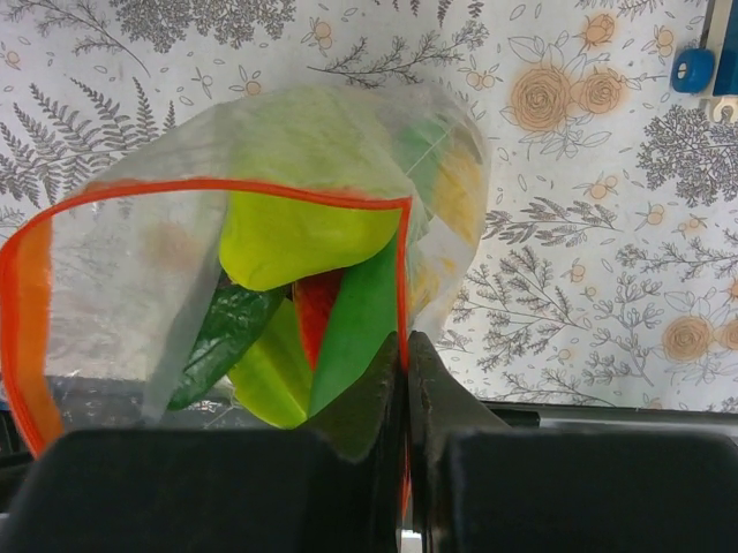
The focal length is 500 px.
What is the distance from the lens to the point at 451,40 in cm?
32.7

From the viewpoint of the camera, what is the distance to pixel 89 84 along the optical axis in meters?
0.36

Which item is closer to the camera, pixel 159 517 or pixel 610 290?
pixel 159 517

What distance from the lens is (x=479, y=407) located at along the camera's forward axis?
0.09 metres

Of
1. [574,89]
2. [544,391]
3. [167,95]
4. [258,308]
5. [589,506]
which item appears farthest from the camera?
[544,391]

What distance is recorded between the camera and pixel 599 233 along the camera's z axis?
0.35 m

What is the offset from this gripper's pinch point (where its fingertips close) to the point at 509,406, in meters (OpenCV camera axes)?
(0.104, 0.087, 0.253)

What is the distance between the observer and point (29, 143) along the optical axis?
37.3cm

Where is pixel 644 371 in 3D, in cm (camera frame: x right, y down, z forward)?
(22.1, 7.7, 38.2)

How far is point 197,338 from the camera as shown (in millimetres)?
227

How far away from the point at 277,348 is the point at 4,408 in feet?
1.06

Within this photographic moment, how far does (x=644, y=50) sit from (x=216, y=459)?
0.38 m

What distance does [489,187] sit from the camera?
0.35 metres

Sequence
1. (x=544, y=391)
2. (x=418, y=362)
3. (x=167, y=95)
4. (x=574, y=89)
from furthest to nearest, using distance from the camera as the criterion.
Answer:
(x=544, y=391) → (x=167, y=95) → (x=574, y=89) → (x=418, y=362)

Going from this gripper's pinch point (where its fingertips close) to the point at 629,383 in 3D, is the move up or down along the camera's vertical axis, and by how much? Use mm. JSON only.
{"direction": "down", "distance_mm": 67}

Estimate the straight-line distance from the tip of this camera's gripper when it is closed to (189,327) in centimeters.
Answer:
11.8

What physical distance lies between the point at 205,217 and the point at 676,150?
0.32 metres

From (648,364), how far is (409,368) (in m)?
0.35

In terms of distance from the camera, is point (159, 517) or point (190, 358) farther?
point (190, 358)

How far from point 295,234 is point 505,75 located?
0.23 meters

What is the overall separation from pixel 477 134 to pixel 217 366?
8.78 inches

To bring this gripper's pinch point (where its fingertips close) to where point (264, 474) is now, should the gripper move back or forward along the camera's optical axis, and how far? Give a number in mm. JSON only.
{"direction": "back", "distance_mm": 116}

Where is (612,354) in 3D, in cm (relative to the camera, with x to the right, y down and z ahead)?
(19.4, 6.2, 38.0)

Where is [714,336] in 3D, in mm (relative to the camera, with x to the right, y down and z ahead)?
(272, 48, 369)

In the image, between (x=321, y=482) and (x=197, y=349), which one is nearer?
(x=321, y=482)

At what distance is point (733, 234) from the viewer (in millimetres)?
345

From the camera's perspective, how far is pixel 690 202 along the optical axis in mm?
341
